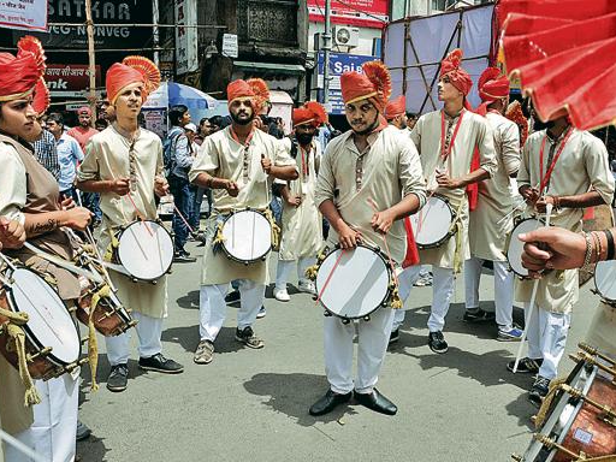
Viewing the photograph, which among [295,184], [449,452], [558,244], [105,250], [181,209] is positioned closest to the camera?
[558,244]

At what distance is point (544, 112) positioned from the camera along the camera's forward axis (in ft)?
3.38

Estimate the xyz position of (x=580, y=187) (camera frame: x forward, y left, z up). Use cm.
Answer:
(413, -187, 30)

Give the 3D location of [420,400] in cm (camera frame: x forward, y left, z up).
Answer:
(414, -77, -116)

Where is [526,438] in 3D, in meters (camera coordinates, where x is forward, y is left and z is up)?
(3.62, -1.31, -1.25)

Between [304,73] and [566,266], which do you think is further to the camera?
[304,73]

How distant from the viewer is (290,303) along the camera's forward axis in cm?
652

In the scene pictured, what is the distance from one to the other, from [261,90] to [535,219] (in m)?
3.04

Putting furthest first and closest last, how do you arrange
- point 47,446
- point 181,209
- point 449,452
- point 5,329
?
1. point 181,209
2. point 449,452
3. point 47,446
4. point 5,329

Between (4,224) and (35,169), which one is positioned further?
(35,169)

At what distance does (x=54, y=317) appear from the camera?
2.47 metres

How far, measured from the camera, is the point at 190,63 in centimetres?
1749

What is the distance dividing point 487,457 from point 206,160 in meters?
3.09

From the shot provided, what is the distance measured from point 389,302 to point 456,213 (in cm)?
189

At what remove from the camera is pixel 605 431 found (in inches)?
65.9

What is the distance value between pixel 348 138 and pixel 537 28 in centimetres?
287

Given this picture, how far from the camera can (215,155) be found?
5043 mm

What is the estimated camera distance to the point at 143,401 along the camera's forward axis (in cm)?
410

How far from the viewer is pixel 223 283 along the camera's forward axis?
495 cm

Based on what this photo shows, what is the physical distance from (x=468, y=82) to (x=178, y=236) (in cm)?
500

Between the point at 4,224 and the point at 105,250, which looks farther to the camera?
the point at 105,250

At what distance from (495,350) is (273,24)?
1716 cm

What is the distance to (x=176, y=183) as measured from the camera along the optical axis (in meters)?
9.43
